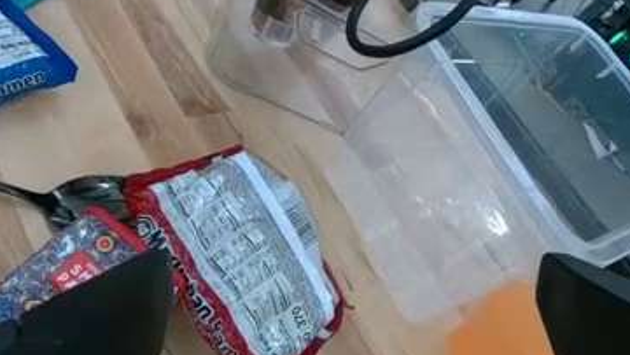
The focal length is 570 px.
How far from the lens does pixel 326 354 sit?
35.7cm

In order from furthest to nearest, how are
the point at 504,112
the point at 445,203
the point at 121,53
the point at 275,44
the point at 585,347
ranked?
1. the point at 504,112
2. the point at 275,44
3. the point at 121,53
4. the point at 445,203
5. the point at 585,347

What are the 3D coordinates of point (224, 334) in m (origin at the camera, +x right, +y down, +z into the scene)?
(-0.045, 0.079, 0.285)

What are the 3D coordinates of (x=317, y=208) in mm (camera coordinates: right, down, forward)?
(2, 23, 422)

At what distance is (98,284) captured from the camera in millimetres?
87

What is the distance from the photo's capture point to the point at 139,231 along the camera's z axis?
28.7cm

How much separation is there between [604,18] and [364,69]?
280.4cm

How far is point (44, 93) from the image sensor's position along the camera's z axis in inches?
14.03

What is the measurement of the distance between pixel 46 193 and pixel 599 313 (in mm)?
300

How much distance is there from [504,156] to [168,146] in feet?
0.704

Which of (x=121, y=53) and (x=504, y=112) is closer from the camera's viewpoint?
(x=121, y=53)

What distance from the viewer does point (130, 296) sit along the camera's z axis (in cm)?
8.6

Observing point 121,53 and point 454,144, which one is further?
point 121,53

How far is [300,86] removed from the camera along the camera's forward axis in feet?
1.616

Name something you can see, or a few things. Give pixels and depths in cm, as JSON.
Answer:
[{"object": "red-edged packet", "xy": [238, 277], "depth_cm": 29.4}]

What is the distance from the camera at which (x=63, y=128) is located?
13.76 inches

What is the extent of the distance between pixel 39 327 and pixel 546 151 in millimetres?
526

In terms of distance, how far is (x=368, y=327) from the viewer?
1.266 ft
